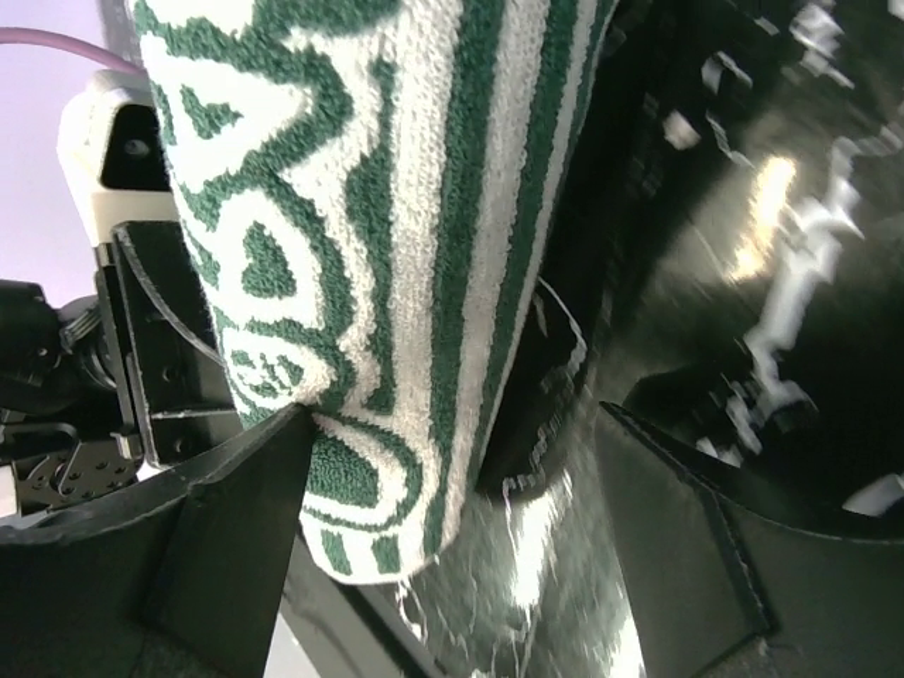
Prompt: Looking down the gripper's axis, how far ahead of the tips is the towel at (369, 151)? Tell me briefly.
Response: It's 0.2 inches.

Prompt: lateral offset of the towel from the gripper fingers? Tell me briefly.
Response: 0.5 inches left to line up with the towel.

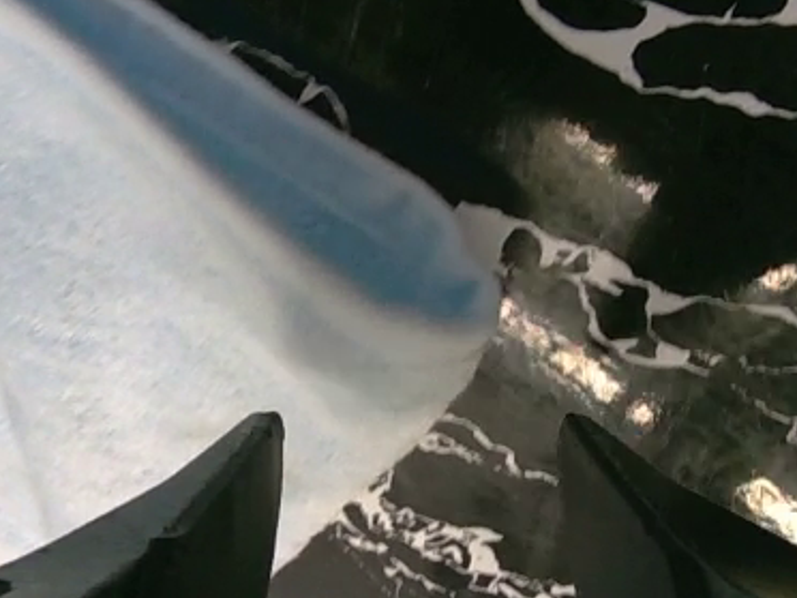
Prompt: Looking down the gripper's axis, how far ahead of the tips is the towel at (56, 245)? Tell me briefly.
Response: It's 1.7 inches.

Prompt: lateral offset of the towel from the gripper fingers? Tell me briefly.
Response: 3.0 inches left to line up with the towel.

